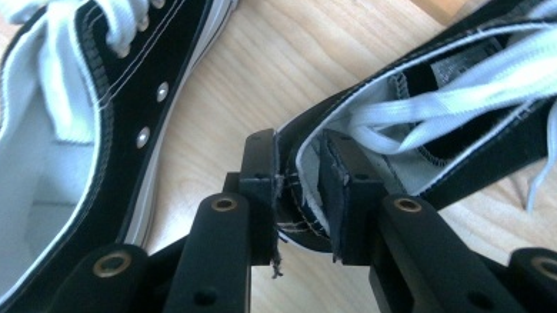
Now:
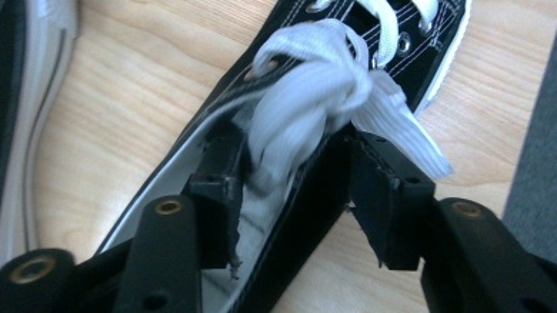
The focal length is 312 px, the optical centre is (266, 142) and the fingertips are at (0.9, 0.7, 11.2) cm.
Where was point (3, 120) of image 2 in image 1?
[179, 68]
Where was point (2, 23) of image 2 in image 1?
out of view
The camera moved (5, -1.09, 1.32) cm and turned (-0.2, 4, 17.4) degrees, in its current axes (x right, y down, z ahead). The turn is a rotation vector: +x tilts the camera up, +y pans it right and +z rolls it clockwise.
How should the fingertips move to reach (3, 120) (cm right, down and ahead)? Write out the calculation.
Match in image 1: (179, 68)
Lens distortion: small
With the camera's turn undone = (179, 68) rotated by (0.2, -4, -17.4) degrees = (136, 99)
Shift in x = 136 - 3 = 133 px
Pixels from centre = 136 - 266 = -130 px
Depth = (focal length * move right - pixels from centre * move ahead) / shift = (312 * 5 - (-130) * 1.32) / 133 = (1560 - (-171.6)) / 133 = 1731.6 / 133 = 13.0 cm
Right of the camera = (x - centre x) * depth / focal length = (3 - 266) * 13.0 / 312 = -11.0 cm
Down from the camera = (y - centre y) * depth / focal length = (120 - 142) * 13.0 / 312 = -0.9 cm
Offset = (right, down, depth) - fingertips = (-11.0, -0.9, 13.0) - (0.9, 0.7, 11.2) = (-11.9, -1.6, 1.8) cm
Would closing now pinch that exact spot? no
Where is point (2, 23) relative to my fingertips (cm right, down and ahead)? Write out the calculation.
Match in image 1: out of view, so can't triangulate
Estimated depth ~ 13.1 cm
Right of the camera = (x - centre x) * depth / focal length = (2 - 266) * 13.1 / 312 = -11.1 cm
Down from the camera = (y - centre y) * depth / focal length = (23 - 142) * 13.1 / 312 = -5.0 cm
Offset = (right, down, depth) - fingertips = (-11.1, -5.0, 13.1) - (0.9, 0.7, 11.2) = (-12.0, -5.7, 1.9) cm
Would closing now pinch that exact spot? no
